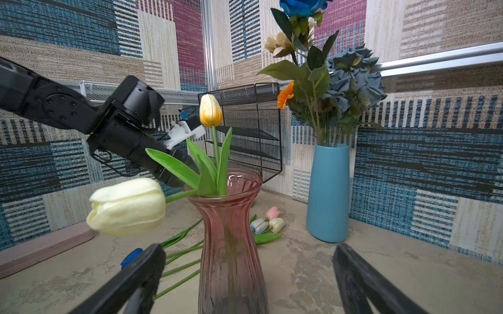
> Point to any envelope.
I don't see any envelope in this image.
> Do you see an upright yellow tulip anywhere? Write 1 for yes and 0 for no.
1
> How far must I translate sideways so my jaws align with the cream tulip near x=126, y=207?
Roughly 7.0cm to the left for the cream tulip near x=126, y=207.
